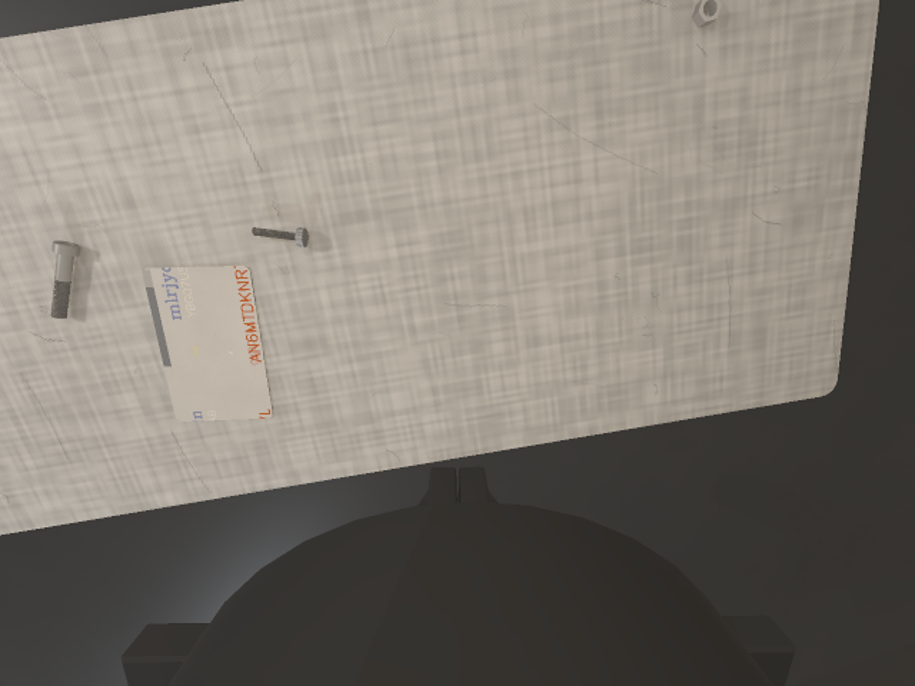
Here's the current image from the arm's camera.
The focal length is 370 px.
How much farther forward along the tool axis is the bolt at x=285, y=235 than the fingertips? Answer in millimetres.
90 millimetres
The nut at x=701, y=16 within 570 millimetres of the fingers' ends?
yes
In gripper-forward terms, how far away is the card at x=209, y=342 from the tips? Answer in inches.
3.7 inches
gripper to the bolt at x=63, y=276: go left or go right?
left
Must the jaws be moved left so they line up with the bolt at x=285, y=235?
yes
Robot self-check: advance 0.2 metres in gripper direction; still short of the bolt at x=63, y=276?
no
